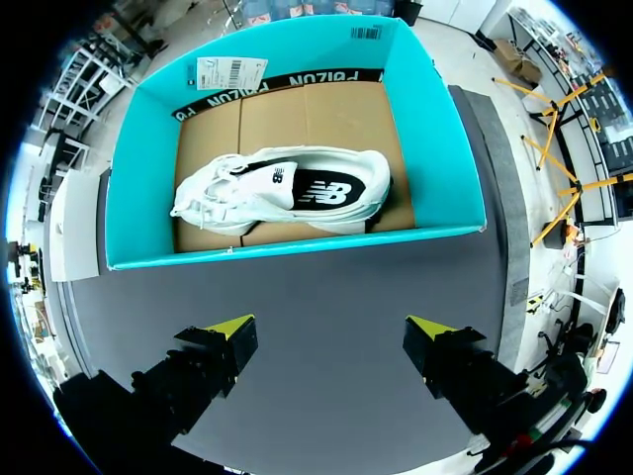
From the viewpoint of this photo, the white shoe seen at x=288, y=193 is 19 cm away.
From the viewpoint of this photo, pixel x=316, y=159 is 22 cm away.
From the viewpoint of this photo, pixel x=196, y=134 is 29 cm away.
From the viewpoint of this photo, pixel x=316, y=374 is 29 cm away.
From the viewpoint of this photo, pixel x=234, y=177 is 20 cm away.
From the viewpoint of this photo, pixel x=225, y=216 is 21 cm away.
